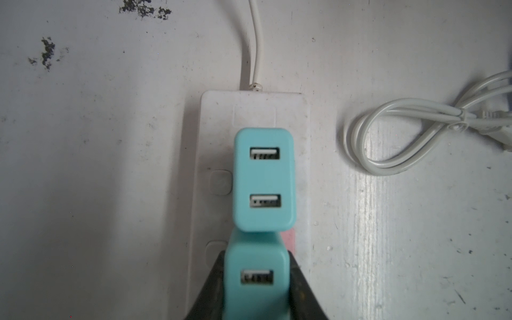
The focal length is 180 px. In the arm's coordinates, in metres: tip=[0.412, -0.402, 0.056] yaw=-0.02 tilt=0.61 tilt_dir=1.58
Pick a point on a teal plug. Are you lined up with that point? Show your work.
Teal plug: pixel (256, 259)
Spot straight below the gripper: (253, 260)
Error right in the picture ≈ 0.003 m
Error up in the picture ≈ 0.010 m
Picture right, in the arm's axes = (cos(yaw), sin(yaw)) = (cos(-0.02), sin(-0.02)) = (1.000, -0.020)
Picture up, in the arm's axes = (-sin(yaw), cos(yaw)) = (0.020, 1.000)
Move = error right × picture right + error up × picture up = 0.003 × (1.000, -0.020) + 0.010 × (0.020, 1.000) = (0.003, 0.010) m
Goal = tip + move = (0.412, -0.402) + (0.003, 0.010) = (0.415, -0.392) m
Length of the move = √(0.003² + 0.010²) = 0.010 m
Lined up (within 0.02 m)? 0.010 < 0.02, so yes
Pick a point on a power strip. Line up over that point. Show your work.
Power strip: pixel (232, 110)
Spot straight below the gripper: (253, 260)
Error right in the picture ≈ -0.014 m
Error up in the picture ≈ 0.084 m
Picture right, in the arm's axes = (cos(yaw), sin(yaw)) = (cos(-0.02), sin(-0.02)) = (1.000, -0.020)
Picture up, in the arm's axes = (-sin(yaw), cos(yaw)) = (0.020, 1.000)
Move = error right × picture right + error up × picture up = -0.014 × (1.000, -0.020) + 0.084 × (0.020, 1.000) = (-0.012, 0.084) m
Goal = tip + move = (0.412, -0.402) + (-0.012, 0.084) = (0.400, -0.318) m
Length of the move = √((-0.012)² + 0.084²) = 0.085 m
Lined up to begin with (within 0.02 m)? 0.085 ≥ 0.02, so no
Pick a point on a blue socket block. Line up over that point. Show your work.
Blue socket block: pixel (264, 171)
Spot straight below the gripper: (253, 260)
Error right in the picture ≈ 0.005 m
Error up in the picture ≈ 0.042 m
Picture right, in the arm's axes = (cos(yaw), sin(yaw)) = (cos(-0.02), sin(-0.02)) = (1.000, -0.020)
Picture up, in the arm's axes = (-sin(yaw), cos(yaw)) = (0.020, 1.000)
Move = error right × picture right + error up × picture up = 0.005 × (1.000, -0.020) + 0.042 × (0.020, 1.000) = (0.006, 0.042) m
Goal = tip + move = (0.412, -0.402) + (0.006, 0.042) = (0.418, -0.360) m
Length of the move = √(0.006² + 0.042²) = 0.042 m
Lined up to begin with (within 0.02 m)? 0.042 ≥ 0.02, so no
